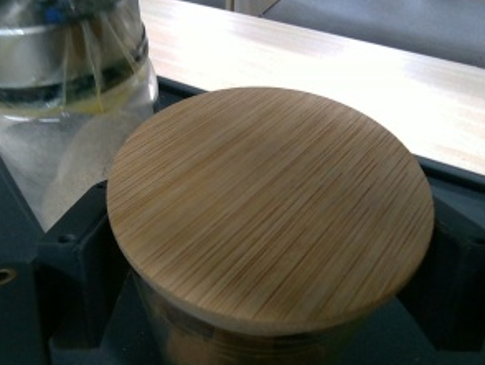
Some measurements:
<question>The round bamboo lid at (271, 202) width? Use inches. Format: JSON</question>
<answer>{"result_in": 2.6}</answer>
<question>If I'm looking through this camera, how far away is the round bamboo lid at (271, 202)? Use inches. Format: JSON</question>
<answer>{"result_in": 2.8}</answer>
